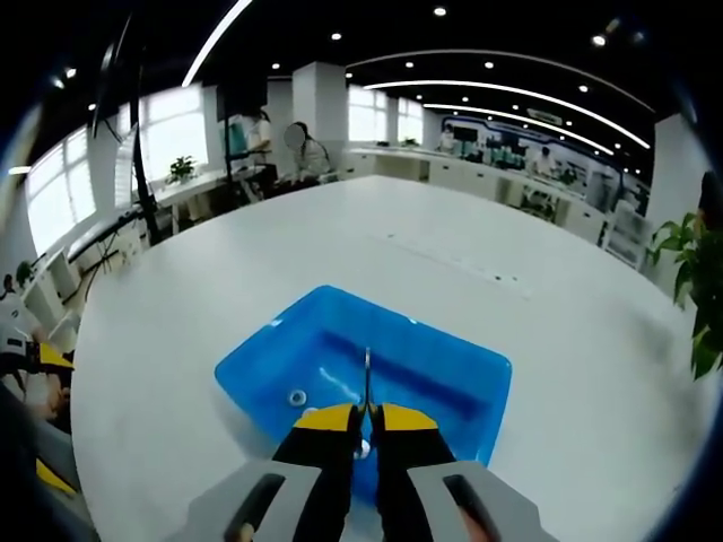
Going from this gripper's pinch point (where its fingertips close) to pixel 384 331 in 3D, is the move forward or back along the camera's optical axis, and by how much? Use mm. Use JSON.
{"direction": "forward", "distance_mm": 61}

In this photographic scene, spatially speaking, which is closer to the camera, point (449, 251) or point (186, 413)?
point (186, 413)

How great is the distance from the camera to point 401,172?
10.498 feet

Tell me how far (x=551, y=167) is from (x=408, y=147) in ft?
10.816

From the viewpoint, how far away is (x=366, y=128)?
4.734 metres

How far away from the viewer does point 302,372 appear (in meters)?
0.189

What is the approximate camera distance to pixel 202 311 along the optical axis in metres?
0.250

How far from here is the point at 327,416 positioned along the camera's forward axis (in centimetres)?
8.5

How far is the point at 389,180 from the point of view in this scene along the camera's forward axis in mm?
913

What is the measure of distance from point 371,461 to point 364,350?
0.320ft

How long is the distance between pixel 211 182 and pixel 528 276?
211.3 cm

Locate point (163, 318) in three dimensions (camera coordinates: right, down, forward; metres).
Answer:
(-0.266, 0.039, 0.231)

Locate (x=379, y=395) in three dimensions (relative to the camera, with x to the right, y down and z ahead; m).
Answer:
(0.011, 0.083, 0.173)

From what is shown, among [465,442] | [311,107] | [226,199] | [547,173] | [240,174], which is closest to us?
[465,442]

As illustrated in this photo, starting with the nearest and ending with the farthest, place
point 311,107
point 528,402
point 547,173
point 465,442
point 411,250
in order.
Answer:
point 465,442
point 528,402
point 411,250
point 311,107
point 547,173

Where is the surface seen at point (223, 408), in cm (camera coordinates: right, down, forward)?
(-11.7, 9.8, 15.4)

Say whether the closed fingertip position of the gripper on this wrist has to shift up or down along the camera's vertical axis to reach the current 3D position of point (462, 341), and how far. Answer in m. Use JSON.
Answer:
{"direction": "up", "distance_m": 0.025}

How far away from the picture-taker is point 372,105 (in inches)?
175.73

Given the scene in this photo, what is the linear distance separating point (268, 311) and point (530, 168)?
215.91 inches

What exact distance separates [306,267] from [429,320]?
7.34 inches

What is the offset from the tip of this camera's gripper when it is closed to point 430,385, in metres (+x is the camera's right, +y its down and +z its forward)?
(0.050, 0.016, 0.051)

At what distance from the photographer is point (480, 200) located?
0.722 m

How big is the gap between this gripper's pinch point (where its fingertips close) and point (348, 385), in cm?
6.0

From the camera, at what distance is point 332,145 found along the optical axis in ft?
6.740

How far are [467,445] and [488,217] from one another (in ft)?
1.961

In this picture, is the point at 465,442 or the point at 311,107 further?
the point at 311,107

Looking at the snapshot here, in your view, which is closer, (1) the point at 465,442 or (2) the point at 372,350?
(1) the point at 465,442
